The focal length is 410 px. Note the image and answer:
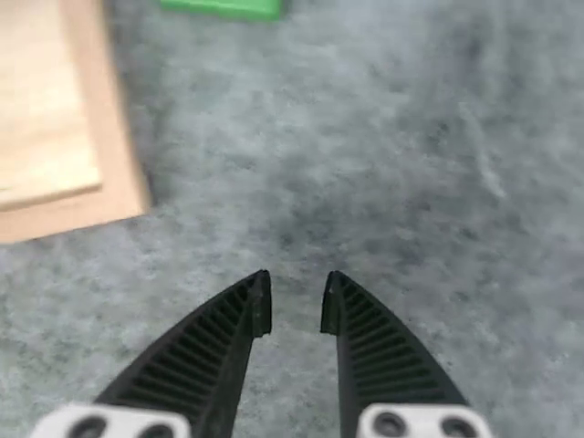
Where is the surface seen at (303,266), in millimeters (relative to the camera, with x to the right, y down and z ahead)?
(5, 18, 141)

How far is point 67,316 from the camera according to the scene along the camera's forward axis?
0.141 meters

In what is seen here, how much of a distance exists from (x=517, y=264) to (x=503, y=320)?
0.067 feet

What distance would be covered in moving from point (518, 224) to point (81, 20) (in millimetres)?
155

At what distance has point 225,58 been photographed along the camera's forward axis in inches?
5.26

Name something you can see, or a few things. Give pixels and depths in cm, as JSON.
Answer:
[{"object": "table", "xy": [411, 164], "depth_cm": 13.8}]

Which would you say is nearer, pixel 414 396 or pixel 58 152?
pixel 414 396

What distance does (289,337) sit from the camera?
143mm

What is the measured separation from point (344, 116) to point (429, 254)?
55mm

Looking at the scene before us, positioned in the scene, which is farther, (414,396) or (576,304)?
(576,304)

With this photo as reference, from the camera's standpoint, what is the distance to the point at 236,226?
0.139 meters

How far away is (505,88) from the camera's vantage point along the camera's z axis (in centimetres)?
13.6

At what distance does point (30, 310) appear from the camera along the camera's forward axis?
141 millimetres

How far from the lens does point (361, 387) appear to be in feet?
0.278

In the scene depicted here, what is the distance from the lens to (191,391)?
83mm

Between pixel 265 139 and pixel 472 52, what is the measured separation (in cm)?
7.2

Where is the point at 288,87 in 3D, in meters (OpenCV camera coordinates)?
(0.000, -0.042, 0.135)
